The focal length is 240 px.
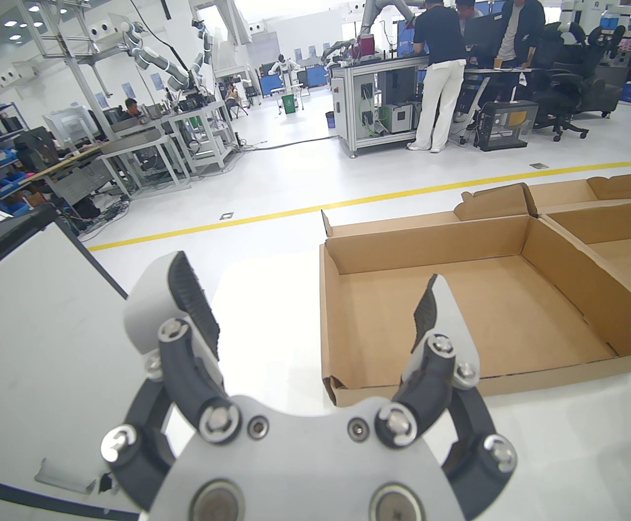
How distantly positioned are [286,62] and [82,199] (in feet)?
16.361

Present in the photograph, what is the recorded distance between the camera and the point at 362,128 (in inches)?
110.93

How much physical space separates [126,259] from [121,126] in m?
2.523

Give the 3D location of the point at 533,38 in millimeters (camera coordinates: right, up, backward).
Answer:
(2298, 2289, -2034)

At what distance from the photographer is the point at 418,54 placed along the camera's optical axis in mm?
2337

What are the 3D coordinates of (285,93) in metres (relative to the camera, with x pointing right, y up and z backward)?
(-0.564, 4.223, -5.725)

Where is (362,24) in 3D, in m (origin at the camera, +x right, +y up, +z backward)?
(0.602, 2.652, -2.449)

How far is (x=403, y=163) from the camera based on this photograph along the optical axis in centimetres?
251.0

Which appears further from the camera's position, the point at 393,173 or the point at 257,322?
the point at 393,173

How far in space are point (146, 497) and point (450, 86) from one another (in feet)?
10.475

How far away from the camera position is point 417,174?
7.459 ft

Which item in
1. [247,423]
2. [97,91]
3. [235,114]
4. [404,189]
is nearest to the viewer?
[247,423]

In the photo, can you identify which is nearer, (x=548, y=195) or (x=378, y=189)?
(x=548, y=195)

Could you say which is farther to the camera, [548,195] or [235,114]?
[235,114]

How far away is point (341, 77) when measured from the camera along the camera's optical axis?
2.544m

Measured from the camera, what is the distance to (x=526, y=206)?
342mm

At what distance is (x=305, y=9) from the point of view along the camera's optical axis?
4.281 m

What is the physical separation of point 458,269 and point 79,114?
4.650m

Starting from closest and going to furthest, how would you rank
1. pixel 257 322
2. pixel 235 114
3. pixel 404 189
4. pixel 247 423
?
1. pixel 247 423
2. pixel 257 322
3. pixel 404 189
4. pixel 235 114

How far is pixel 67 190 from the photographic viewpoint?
268.2 centimetres

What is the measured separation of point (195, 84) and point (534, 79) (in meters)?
4.132

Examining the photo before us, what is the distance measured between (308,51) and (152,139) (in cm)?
395.6

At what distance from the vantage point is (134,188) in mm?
3580
